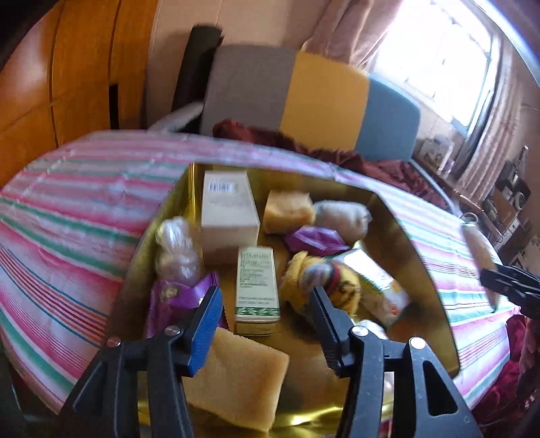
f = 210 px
Input: With axes x right, y down, z forward, give the vector in m that goes from the camera to the yellow soft toy.
Output: [0.028, 0.032, 0.147]
